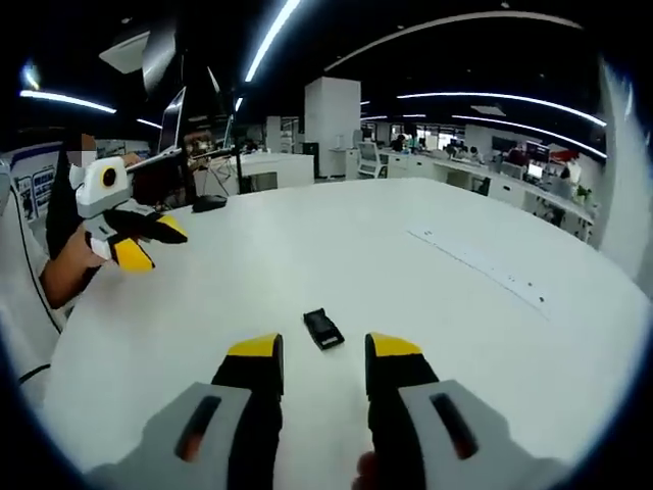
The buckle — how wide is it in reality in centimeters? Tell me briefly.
Close to 2.2 centimetres.
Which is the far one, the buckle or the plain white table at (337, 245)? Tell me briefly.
The plain white table is further away.
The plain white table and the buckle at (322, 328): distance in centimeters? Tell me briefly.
It comes to 15.9 centimetres.
